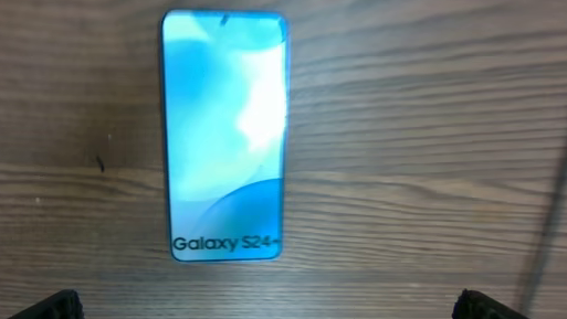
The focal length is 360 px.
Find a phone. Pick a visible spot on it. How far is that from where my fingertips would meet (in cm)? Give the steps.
Where the fingertips would meet: pixel (257, 312), depth ≈ 9.5 cm
Phone: pixel (223, 55), depth ≈ 21.9 cm
Ahead = object depth - fingertip depth = 21.9 - 9.5 = 12.4 cm
Right of the fingertips ≈ -2.2 cm
Down from the fingertips ≈ -11.3 cm
Total distance = √(ahead² + right² + down²) = √(12.4² + (-2.2)² + (-11.3)²) = 16.9 cm
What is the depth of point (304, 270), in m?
0.266
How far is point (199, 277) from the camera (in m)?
0.258
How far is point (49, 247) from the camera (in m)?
0.242
